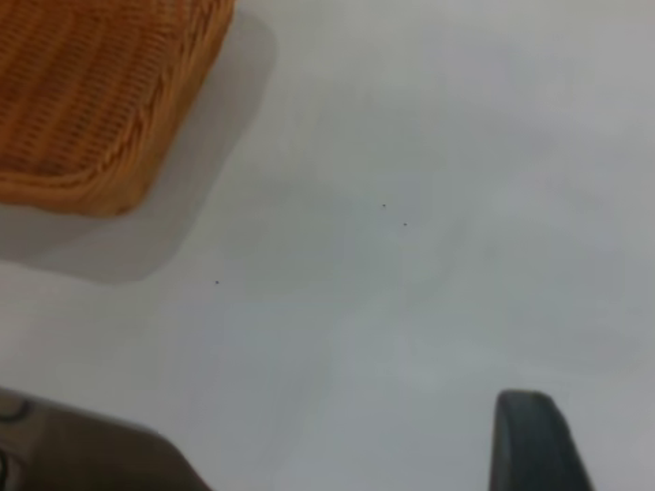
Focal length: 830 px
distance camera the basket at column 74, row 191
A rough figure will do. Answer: about 14 inches
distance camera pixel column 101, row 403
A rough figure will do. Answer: about 16 inches
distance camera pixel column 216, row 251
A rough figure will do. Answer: about 18 inches
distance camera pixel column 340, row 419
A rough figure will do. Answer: about 16 inches
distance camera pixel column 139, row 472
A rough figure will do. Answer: about 44 inches
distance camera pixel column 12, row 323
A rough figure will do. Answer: about 17 inches
